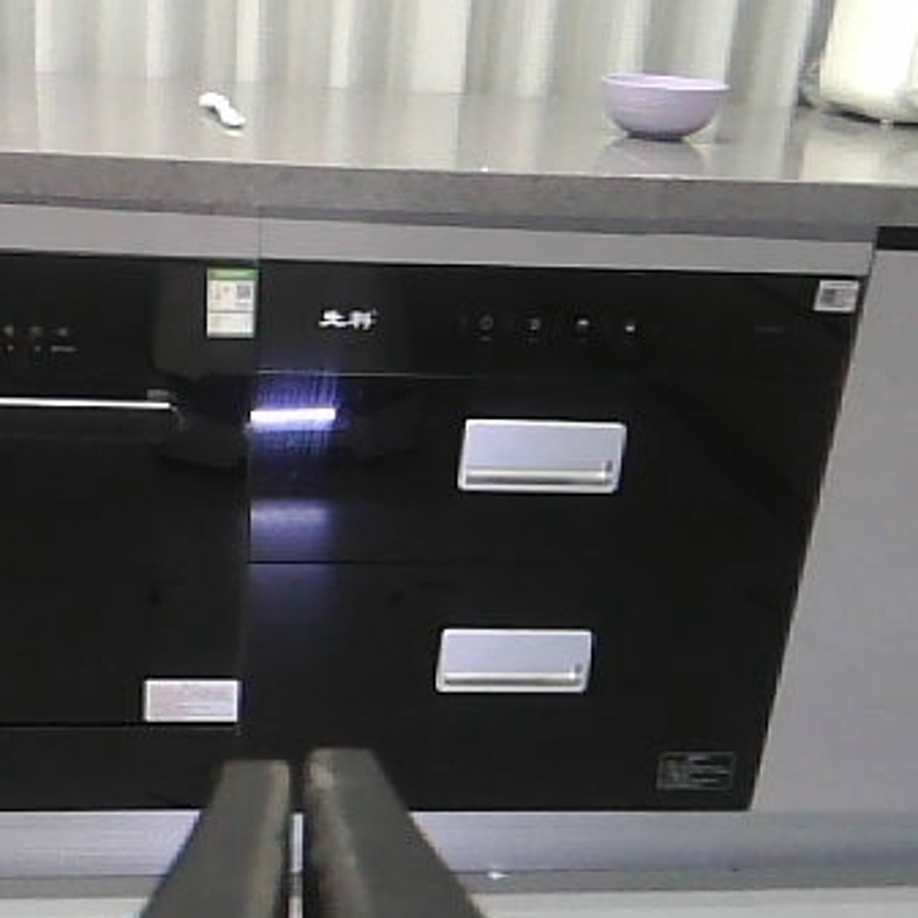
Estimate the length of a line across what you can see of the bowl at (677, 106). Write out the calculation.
Physical size ≈ 11.2 cm
Edges: (606, 106), (717, 106)
Apparent size = 717 − 606 = 111 px
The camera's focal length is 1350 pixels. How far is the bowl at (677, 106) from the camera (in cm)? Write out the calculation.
Distance from the camera = focal length × physical size / apparent size = 1350 × 11.2 / 111 = 136.2 cm
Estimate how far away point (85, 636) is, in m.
1.37
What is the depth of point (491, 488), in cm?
134.3
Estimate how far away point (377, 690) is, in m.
1.43
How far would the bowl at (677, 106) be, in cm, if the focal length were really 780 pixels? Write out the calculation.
Distance from the camera = focal length × physical size / apparent size = 780 × 11.2 / 111 = 78.7 cm
